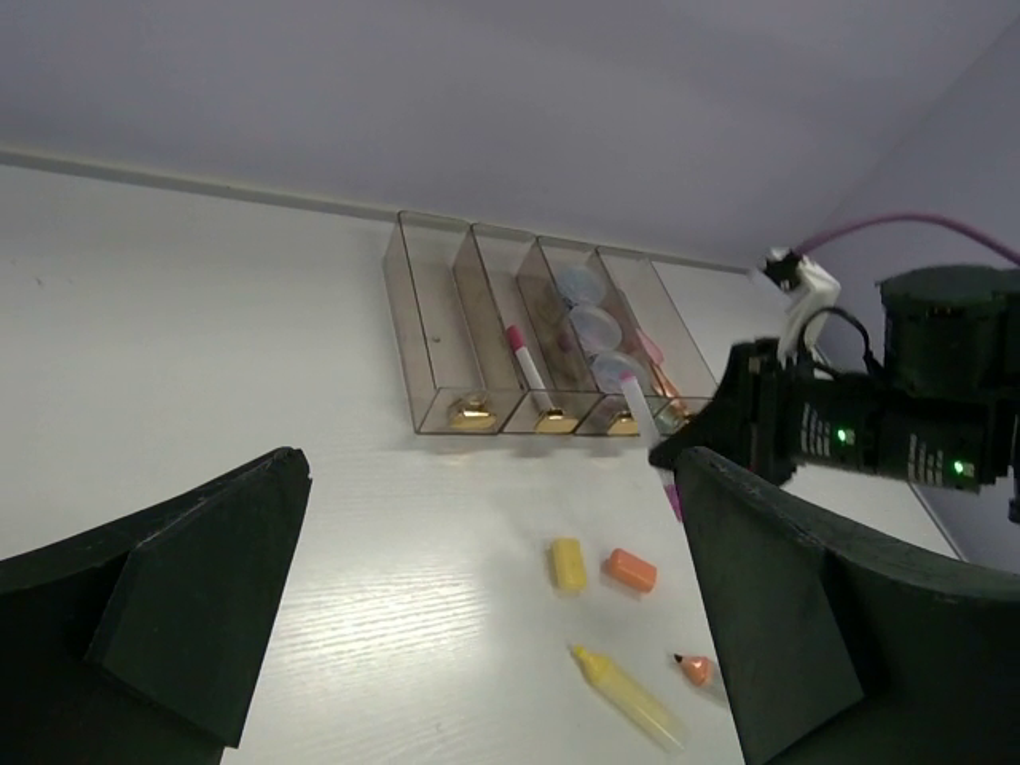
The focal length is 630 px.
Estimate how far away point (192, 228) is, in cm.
56.4
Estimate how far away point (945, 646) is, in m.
0.06
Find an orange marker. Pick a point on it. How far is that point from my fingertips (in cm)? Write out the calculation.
Where the fingertips would meet: at (489, 459), depth ≈ 14.9 cm
Orange marker: at (625, 566), depth ≈ 51.1 cm
Forward = object depth - fingertip depth = 51.1 - 14.9 = 36.2 cm
Right of the fingertips ≈ 9.7 cm
Down from the fingertips ≈ 12.7 cm
Distance = √(forward² + right² + down²) = √(36.2² + 9.7² + 12.7²) = 39.6 cm
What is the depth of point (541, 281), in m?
0.67
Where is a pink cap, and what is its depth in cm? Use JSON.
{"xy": [515, 335], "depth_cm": 64.1}
